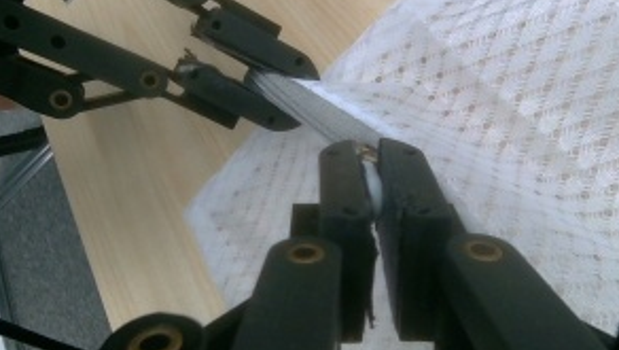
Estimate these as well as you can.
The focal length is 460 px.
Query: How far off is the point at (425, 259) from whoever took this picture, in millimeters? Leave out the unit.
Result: 71
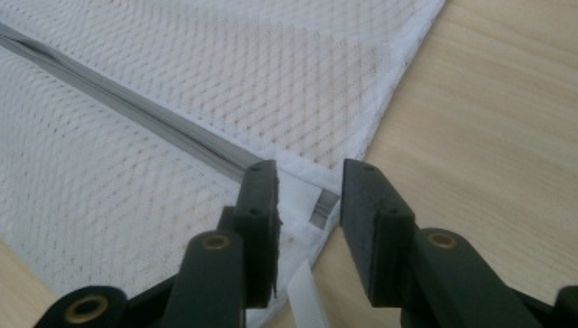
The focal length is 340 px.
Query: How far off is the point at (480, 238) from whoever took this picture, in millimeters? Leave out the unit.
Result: 128
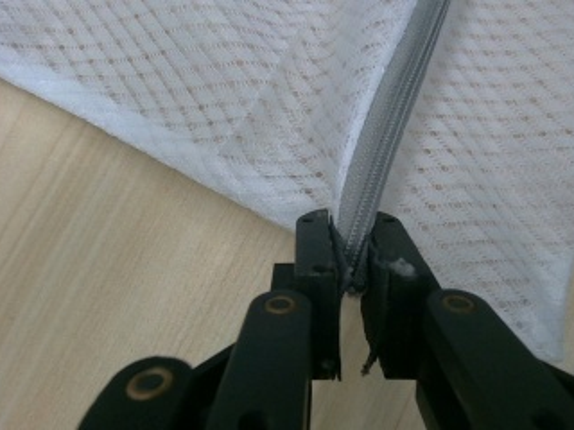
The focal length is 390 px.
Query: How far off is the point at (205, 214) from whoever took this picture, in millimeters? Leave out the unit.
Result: 137
